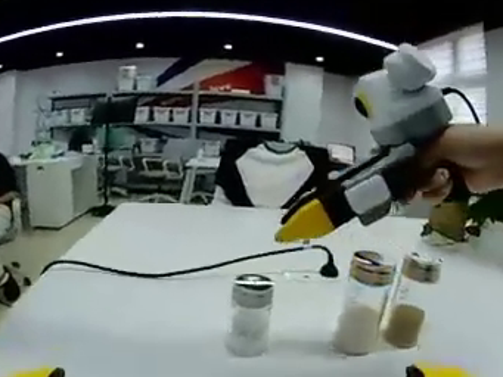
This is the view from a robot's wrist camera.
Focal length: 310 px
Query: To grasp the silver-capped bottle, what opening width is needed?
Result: 40 mm.
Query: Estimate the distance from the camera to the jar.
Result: 331 mm.
